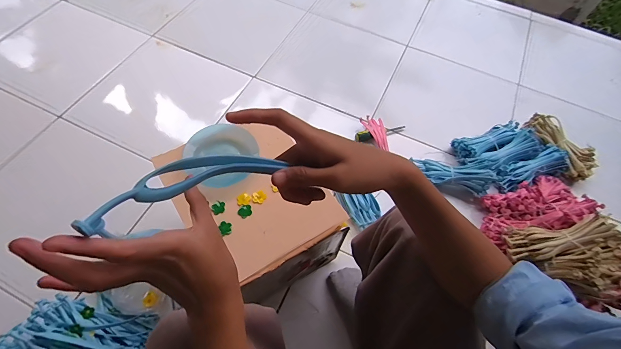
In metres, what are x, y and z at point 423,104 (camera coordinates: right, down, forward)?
(0.476, -0.295, 1.350)

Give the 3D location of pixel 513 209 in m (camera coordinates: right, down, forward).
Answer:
(0.469, 0.082, 0.740)

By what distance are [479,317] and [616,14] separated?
1.935 metres

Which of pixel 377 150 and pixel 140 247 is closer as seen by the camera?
pixel 140 247

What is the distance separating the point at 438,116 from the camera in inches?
53.00

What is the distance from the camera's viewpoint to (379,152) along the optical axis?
283mm

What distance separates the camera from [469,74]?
1.112 m

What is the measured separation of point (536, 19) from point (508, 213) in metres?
0.855

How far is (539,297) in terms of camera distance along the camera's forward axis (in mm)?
292

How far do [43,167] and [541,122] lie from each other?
1.343m

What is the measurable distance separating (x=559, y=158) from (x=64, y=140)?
4.269ft

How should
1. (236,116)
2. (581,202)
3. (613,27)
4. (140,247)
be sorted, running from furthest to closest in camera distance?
(613,27) > (581,202) > (236,116) > (140,247)

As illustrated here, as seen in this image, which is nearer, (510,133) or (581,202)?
(581,202)

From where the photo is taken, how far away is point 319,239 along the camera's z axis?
51.7 centimetres

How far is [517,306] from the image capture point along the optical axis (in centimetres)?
29.3

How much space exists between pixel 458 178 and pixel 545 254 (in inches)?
9.54

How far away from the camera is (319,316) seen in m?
0.684

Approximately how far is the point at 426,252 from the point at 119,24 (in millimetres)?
1237

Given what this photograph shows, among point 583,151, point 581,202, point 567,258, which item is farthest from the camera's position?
point 583,151

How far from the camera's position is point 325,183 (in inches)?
10.16

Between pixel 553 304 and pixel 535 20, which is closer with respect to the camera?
pixel 553 304

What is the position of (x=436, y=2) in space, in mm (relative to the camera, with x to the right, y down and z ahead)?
(490, -668, 1244)

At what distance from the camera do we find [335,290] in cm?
69.8
